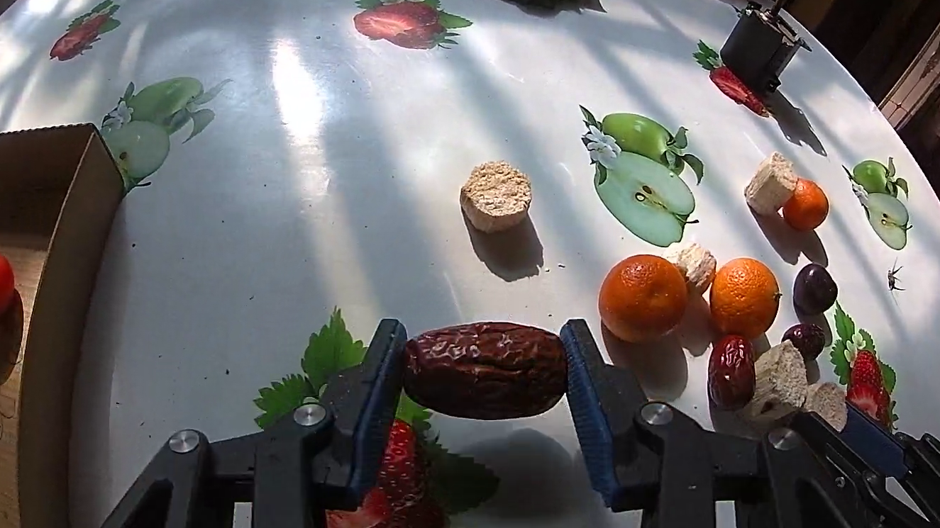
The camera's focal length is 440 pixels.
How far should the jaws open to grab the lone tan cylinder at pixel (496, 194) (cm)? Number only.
2.8
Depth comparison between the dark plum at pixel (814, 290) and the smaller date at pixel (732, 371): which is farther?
dark plum
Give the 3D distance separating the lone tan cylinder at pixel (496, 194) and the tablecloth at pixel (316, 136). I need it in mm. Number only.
89
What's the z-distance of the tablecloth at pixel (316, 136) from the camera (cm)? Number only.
18.8
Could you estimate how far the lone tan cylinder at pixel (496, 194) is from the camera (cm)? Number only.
16.8
